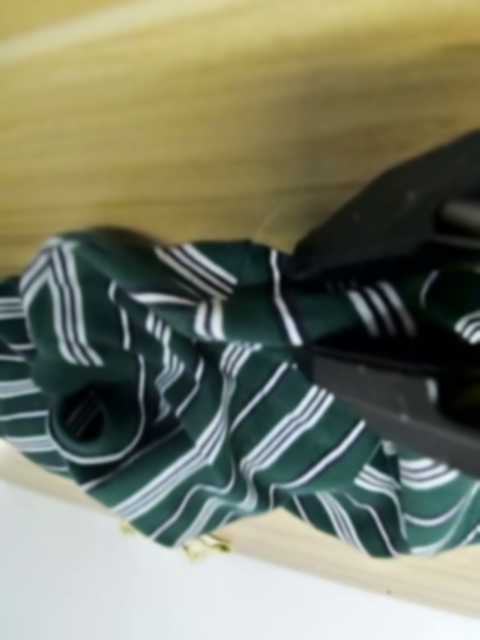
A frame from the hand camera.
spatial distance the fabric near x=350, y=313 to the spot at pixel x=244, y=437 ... 8.9 cm
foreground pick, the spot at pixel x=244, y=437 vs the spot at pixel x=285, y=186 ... the spot at pixel x=285, y=186
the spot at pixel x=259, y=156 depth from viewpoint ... 9.5 cm
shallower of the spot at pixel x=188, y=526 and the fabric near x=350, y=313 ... the fabric near x=350, y=313
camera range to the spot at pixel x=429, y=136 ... 8.2 cm
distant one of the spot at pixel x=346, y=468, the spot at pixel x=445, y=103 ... the spot at pixel x=346, y=468
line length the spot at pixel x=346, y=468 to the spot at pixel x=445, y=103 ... 13.5 cm
